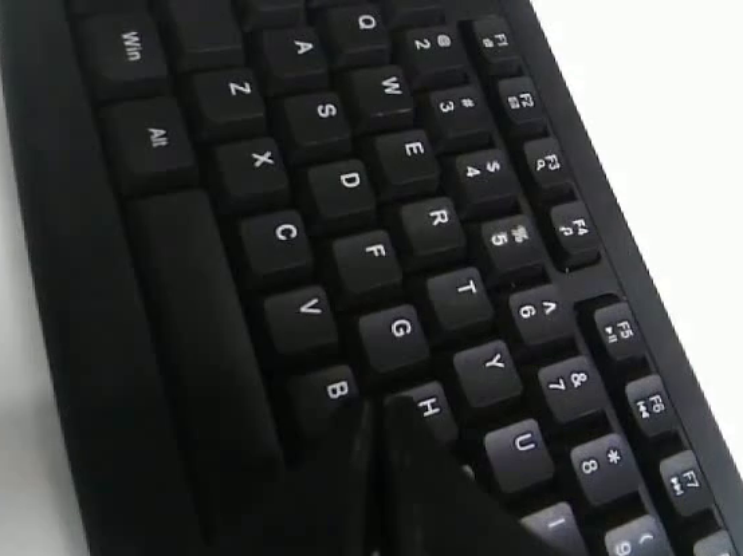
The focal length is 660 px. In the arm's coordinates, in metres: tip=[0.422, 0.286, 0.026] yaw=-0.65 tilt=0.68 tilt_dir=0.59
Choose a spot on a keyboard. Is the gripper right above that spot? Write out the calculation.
Keyboard: pixel (344, 188)
Where the gripper would land: (348, 480)
Error right in the picture ~ -0.002 m
Error up in the picture ~ 0.067 m
Picture right, in the arm's axes = (cos(yaw), sin(yaw)) = (cos(-0.65), sin(-0.65)) = (0.796, -0.605)
Picture up, in the arm's axes = (-sin(yaw), cos(yaw)) = (0.605, 0.796)
Move = error right * picture right + error up * picture up = -0.002 * (0.796, -0.605) + 0.067 * (0.605, 0.796) = (0.039, 0.055) m
Goal = tip + move = (0.422, 0.286) + (0.039, 0.055) = (0.461, 0.341) m
Length of the move = sqrt(0.039**2 + 0.055**2) = 0.067 m
Lined up (within 0.02 m)? 0.067 >= 0.02, so no
